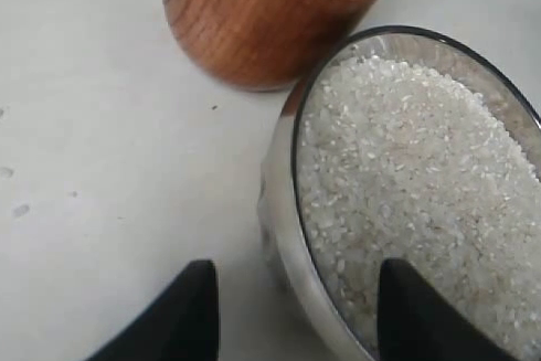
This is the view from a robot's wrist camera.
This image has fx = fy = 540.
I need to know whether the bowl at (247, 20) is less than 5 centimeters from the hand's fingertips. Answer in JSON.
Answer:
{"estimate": false}
